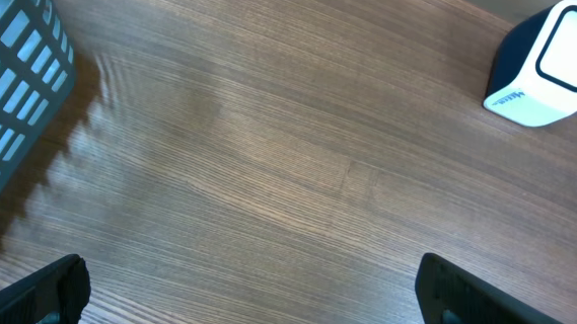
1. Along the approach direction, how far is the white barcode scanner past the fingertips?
Approx. 30.0 centimetres
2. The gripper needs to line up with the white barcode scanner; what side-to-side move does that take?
Right 31.9 centimetres
